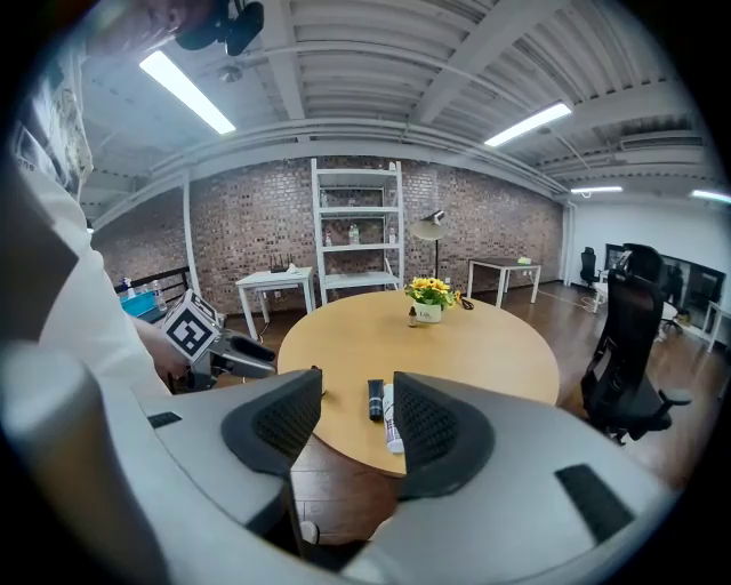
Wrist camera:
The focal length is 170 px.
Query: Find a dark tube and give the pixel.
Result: (x=374, y=401)
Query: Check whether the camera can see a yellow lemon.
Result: no
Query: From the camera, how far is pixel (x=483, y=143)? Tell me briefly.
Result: About 190 centimetres from the camera.
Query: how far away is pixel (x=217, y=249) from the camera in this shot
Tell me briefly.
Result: That's 224 centimetres.
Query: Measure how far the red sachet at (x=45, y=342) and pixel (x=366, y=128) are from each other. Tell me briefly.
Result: I don't see any red sachet in this image.
